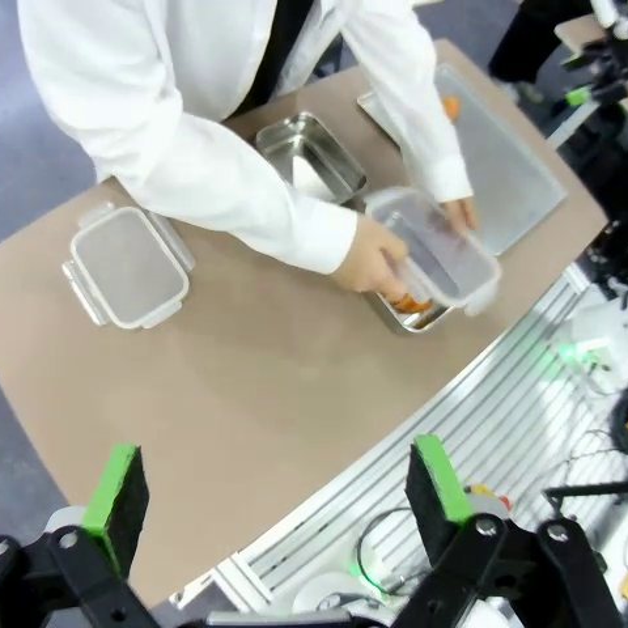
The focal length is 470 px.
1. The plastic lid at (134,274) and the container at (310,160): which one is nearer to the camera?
The plastic lid
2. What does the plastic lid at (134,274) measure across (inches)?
5 inches
